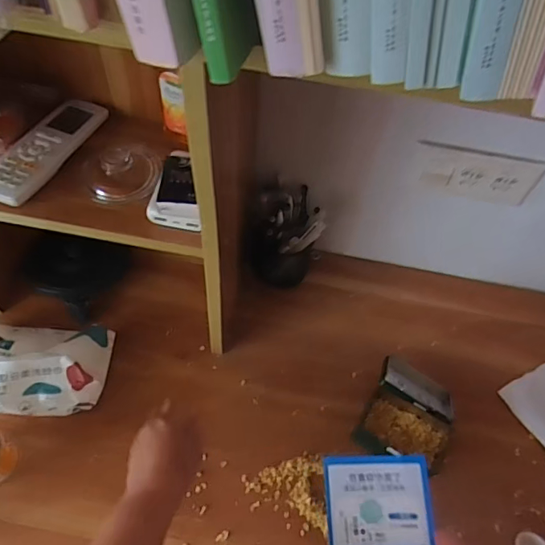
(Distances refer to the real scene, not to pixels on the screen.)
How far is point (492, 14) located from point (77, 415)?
22.98 inches

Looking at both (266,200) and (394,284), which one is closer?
(266,200)

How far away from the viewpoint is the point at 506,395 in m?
0.642

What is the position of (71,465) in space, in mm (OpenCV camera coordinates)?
(-241, 231, 556)

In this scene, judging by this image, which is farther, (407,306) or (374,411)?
(407,306)

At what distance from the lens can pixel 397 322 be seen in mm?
684

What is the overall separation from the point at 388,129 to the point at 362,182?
0.098 meters

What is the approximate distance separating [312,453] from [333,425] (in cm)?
4.7

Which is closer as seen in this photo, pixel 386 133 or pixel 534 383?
pixel 386 133

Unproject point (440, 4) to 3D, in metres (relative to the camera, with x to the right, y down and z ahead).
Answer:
(0.073, -0.117, 0.204)

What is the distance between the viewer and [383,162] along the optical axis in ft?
1.854

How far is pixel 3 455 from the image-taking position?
54.0 cm

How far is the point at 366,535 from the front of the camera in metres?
0.403

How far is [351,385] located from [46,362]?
1.283ft

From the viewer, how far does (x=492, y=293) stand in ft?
2.357

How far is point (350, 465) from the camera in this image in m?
0.423

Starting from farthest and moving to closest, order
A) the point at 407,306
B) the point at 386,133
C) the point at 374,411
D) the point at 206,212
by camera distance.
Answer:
the point at 407,306 > the point at 374,411 > the point at 386,133 > the point at 206,212

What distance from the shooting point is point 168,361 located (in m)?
0.629

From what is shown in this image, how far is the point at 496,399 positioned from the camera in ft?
2.108

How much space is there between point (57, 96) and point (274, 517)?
21.55 inches

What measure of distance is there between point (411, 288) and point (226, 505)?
0.406 metres

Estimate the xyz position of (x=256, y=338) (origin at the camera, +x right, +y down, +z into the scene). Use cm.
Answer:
(-2.2, 9.3, 65.2)

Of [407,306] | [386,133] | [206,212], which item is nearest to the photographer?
[206,212]
